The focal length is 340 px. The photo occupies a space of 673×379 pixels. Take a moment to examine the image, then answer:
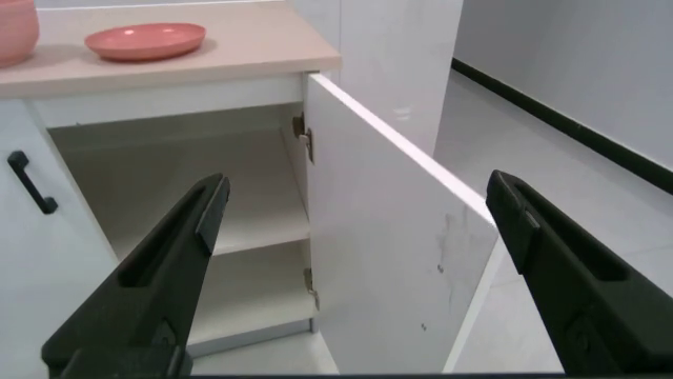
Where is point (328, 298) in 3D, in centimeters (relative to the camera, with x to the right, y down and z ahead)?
(-0.8, 22.2, 71.0)

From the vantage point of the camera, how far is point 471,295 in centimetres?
27.4

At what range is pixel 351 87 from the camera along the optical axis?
1197mm

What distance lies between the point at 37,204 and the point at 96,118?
0.18 meters

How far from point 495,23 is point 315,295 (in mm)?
1996

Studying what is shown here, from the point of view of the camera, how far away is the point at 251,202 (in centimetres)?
79.0

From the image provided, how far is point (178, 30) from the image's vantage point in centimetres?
58.4

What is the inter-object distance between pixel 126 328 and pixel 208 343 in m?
0.96

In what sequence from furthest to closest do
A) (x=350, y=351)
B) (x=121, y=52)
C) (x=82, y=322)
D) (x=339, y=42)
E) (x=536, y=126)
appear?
(x=536, y=126)
(x=339, y=42)
(x=350, y=351)
(x=121, y=52)
(x=82, y=322)

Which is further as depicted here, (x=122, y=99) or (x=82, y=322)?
(x=122, y=99)

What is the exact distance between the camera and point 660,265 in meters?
1.15

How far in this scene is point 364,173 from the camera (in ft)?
1.35

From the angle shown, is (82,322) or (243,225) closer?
(82,322)

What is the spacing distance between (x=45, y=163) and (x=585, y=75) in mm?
1981

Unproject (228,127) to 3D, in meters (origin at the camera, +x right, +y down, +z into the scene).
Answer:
(-0.308, -0.187, 1.018)

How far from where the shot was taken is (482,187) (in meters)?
1.42

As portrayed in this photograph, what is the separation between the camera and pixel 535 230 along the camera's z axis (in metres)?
0.09

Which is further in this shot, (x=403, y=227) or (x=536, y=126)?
(x=536, y=126)

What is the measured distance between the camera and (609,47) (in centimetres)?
143.9

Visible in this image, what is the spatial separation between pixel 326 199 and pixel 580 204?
4.194ft

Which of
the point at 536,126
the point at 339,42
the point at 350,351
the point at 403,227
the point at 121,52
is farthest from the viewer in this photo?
the point at 536,126

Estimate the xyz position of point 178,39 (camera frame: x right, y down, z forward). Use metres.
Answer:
(-0.257, -0.252, 0.569)

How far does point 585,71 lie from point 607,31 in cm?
18.1
